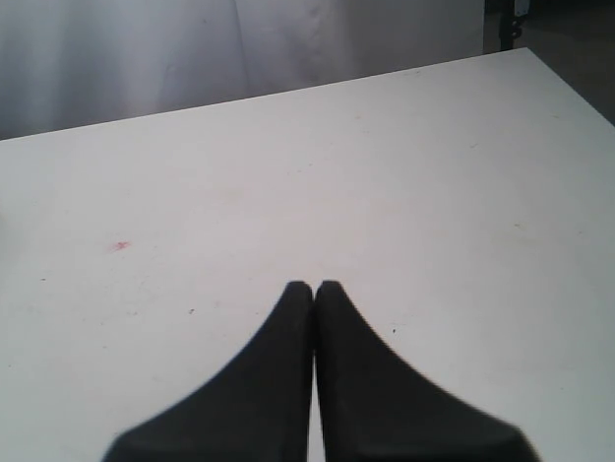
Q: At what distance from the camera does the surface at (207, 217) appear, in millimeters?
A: Roughly 463 millimeters from the viewpoint.
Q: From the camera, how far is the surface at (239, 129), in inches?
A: It's roughly 23.5 inches from the lens.
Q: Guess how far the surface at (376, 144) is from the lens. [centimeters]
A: 51.8 centimeters from the camera.
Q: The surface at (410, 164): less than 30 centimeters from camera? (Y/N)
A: N
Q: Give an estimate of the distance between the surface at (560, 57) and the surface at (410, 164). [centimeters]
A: Straight line: 199.0 centimeters.
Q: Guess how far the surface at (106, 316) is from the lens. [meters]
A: Depth: 0.383 meters.
